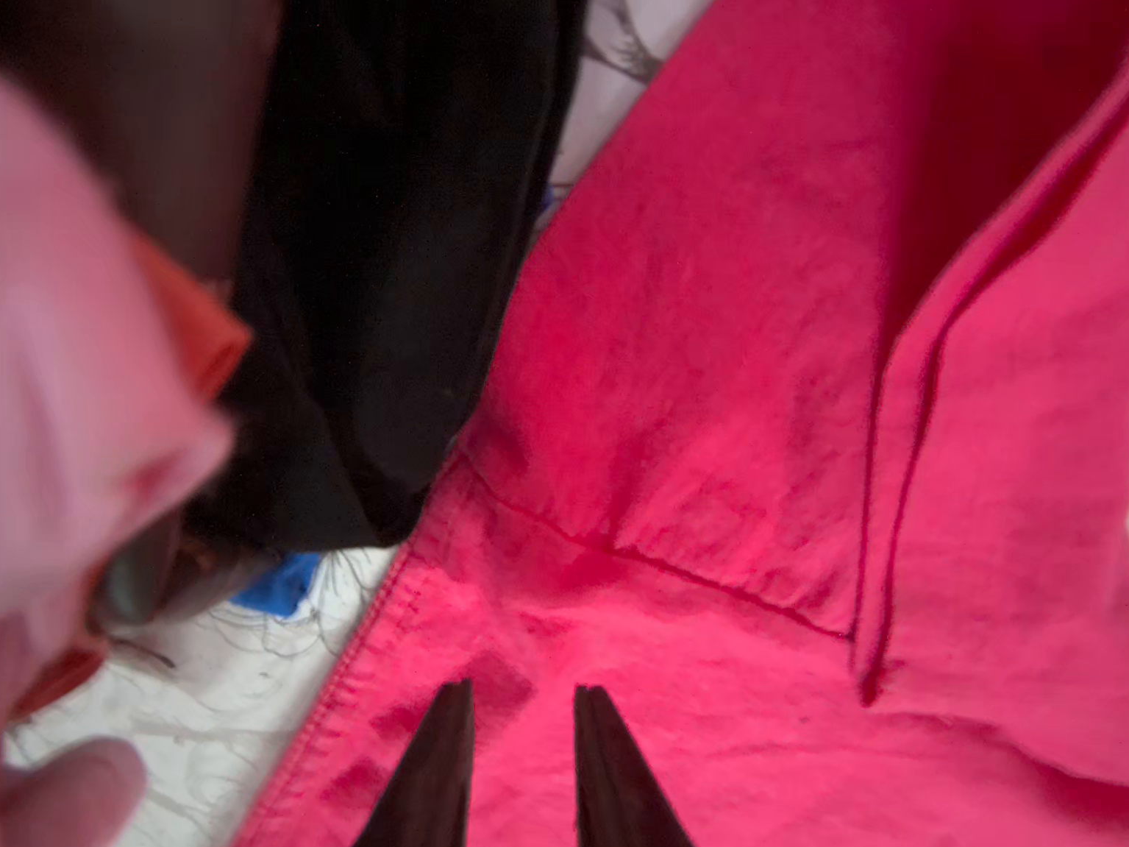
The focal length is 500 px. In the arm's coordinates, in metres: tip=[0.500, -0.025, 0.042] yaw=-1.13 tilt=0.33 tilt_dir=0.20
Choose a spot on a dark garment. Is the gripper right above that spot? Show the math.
Dark garment: at (418, 95)
Spot straight below the gripper: (520, 634)
Error right in the picture: about -0.018 m
Error up in the picture: about 0.101 m
Picture right, in the arm's axes = (cos(yaw), sin(yaw)) = (cos(-1.13), sin(-1.13)) = (0.427, -0.904)
Picture up, in the arm's axes = (-sin(yaw), cos(yaw)) = (0.904, 0.427)
Move = error right * picture right + error up * picture up = -0.018 * (0.427, -0.904) + 0.101 * (0.904, 0.427) = (0.084, 0.059) m
New position = tip + move = (0.500, -0.025) + (0.084, 0.059) = (0.584, 0.034) m
Distance to move = sqrt(0.084^2 + 0.059^2) = 0.103 m
Lined up (within 0.02 m)? 0.103 >= 0.02, so no
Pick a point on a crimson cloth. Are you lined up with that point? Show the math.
Crimson cloth: at (780, 502)
Spot straight below the gripper: (520, 634)
Error right in the picture: about 0.062 m
Error up in the picture: about 0.030 m
Picture right, in the arm's axes = (cos(yaw), sin(yaw)) = (cos(-1.13), sin(-1.13)) = (0.427, -0.904)
Picture up, in the arm's axes = (-sin(yaw), cos(yaw)) = (0.904, 0.427)
Move = error right * picture right + error up * picture up = 0.062 * (0.427, -0.904) + 0.030 * (0.904, 0.427) = (0.054, -0.043) m
New position = tip + move = (0.500, -0.025) + (0.054, -0.043) = (0.554, -0.068) m
Distance to move = sqrt(0.054^2 + (-0.043)^2) = 0.069 m
Lined up (within 0.02 m)? 0.069 >= 0.02, so no
